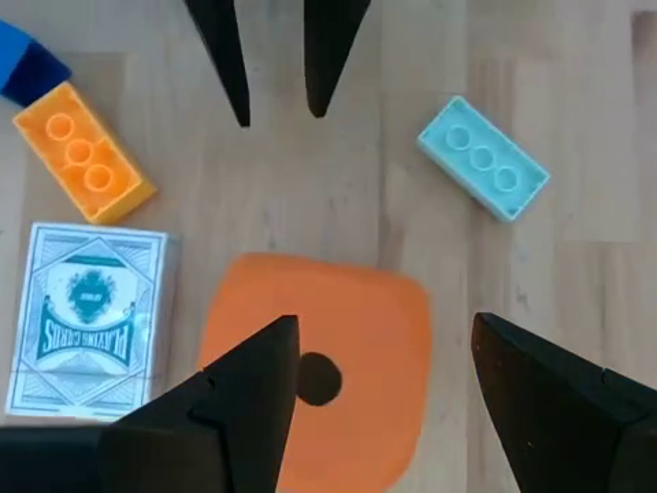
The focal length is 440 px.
The distance from the camera to the orange brick near (x=85, y=151) is 22.0 centimeters.
The additional distance from the camera to the surface at (x=271, y=249), beyond the die near (x=318, y=363), is 8.5 centimeters.
The die near (x=318, y=363) lies at a distance from the orange brick near (x=85, y=151) of about 16.1 centimeters.
Looking at the surface at (x=171, y=58) and the surface at (x=141, y=400), the one further back is the surface at (x=171, y=58).
